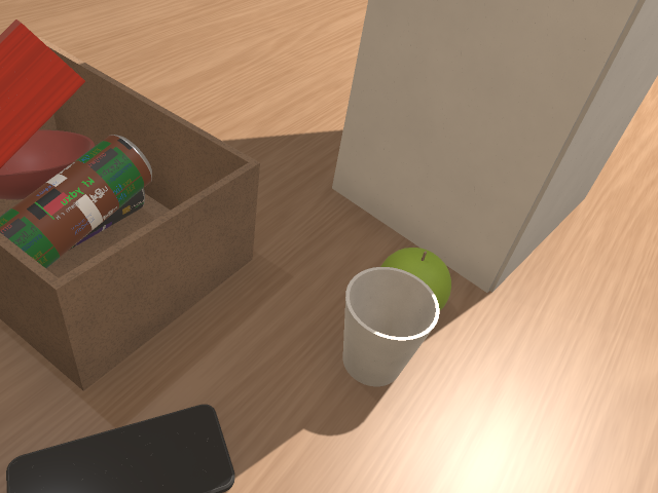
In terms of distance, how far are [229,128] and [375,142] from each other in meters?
0.229

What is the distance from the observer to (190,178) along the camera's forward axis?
55.2 centimetres

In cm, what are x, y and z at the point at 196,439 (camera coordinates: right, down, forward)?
(-9.8, 14.3, 42.2)

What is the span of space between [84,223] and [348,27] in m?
0.715

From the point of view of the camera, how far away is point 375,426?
46.0cm

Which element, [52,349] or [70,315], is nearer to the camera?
[70,315]

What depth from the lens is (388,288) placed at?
1.598 ft

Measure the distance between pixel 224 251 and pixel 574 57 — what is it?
32.9cm

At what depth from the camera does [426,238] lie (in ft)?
2.010

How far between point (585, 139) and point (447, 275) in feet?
0.564

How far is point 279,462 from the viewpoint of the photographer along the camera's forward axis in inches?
16.79

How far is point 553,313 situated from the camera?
1.910ft

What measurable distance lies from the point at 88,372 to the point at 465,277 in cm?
37.3

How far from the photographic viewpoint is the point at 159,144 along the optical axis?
553mm

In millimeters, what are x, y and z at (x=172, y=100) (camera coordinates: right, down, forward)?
(-211, -197, 765)

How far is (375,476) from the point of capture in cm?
43.0

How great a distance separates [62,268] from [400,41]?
1.234 feet

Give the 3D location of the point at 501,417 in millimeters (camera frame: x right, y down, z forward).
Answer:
(147, 146, 484)

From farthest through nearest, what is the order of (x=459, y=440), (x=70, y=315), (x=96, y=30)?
(x=96, y=30)
(x=459, y=440)
(x=70, y=315)

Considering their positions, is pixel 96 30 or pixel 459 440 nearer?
pixel 459 440

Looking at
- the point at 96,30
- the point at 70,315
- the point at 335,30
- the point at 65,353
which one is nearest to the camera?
the point at 70,315

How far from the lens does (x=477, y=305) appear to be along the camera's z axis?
0.575 m
